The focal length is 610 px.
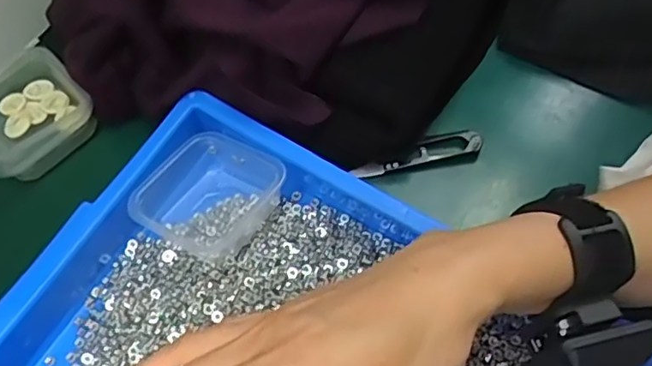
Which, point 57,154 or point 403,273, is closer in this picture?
point 403,273

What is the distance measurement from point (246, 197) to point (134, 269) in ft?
0.282

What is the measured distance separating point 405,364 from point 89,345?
0.251 meters

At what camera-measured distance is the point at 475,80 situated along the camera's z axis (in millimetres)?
450

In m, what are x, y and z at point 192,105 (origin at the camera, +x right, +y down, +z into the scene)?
(-0.089, -0.052, 0.408)

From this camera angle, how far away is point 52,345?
1.280 ft

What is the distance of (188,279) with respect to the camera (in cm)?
38.6

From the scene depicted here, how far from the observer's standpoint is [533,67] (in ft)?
1.459

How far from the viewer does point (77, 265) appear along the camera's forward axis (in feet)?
1.358

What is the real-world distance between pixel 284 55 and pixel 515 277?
0.688 feet

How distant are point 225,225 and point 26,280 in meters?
0.121

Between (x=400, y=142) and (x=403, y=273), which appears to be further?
(x=400, y=142)

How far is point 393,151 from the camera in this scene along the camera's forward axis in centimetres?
41.7

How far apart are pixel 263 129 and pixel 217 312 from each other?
0.387ft

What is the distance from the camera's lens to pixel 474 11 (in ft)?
1.514

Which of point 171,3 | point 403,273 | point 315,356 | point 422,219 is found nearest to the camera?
point 315,356

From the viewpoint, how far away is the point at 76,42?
418mm

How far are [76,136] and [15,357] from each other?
155 mm

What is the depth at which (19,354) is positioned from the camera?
0.386 m

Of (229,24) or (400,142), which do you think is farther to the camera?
(400,142)

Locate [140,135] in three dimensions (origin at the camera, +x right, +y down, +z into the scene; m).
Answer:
(-0.139, -0.035, 0.461)

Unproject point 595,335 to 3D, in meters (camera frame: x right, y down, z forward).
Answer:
(0.120, 0.068, 0.265)

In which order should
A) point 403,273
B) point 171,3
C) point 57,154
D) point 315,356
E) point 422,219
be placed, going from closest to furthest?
point 315,356 → point 403,273 → point 422,219 → point 171,3 → point 57,154
